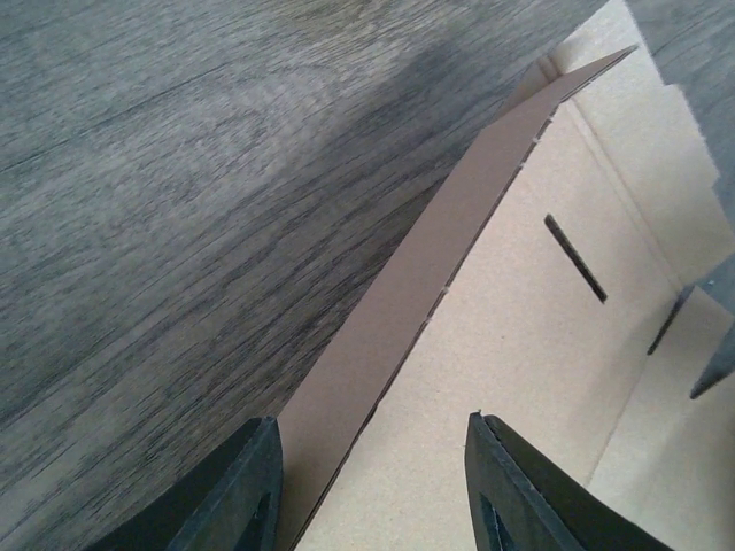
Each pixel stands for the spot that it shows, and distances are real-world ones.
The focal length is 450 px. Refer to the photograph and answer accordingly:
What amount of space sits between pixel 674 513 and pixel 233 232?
0.706ft

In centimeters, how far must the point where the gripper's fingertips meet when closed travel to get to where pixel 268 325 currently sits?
7.6

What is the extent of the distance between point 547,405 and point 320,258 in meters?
0.103

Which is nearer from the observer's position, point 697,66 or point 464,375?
point 464,375

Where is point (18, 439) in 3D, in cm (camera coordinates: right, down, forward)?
(-10.8, 4.9, 13.5)

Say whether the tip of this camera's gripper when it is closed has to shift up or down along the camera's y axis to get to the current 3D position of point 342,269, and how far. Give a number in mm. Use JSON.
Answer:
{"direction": "up", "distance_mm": 39}

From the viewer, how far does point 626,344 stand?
0.192 m

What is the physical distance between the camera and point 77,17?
0.156 meters

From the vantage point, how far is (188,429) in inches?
5.82

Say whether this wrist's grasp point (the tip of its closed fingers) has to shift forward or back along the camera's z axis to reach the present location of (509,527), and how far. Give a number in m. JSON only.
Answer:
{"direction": "back", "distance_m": 0.021}

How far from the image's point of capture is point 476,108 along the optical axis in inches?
7.58

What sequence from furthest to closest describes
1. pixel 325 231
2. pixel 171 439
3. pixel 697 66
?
1. pixel 697 66
2. pixel 325 231
3. pixel 171 439

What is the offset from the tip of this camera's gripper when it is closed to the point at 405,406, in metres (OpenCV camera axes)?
(0.011, 0.010, 0.064)

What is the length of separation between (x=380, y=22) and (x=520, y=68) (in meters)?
0.066

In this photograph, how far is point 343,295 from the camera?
167 millimetres

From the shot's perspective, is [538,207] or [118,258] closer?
[118,258]

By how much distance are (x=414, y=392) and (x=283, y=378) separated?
4.6 centimetres

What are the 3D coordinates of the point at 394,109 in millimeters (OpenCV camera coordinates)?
(9, -69, 183)

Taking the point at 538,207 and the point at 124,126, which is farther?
the point at 538,207

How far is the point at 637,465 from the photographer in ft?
0.612

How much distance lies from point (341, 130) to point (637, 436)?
17.7 cm

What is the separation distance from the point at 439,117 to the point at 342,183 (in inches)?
2.04

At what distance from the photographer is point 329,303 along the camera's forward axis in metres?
0.165

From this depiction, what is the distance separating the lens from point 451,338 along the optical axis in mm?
165

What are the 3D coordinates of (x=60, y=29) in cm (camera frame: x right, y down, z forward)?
(-10.8, -8.7, 15.4)

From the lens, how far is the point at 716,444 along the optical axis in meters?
0.201

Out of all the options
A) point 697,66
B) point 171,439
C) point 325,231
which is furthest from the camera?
point 697,66
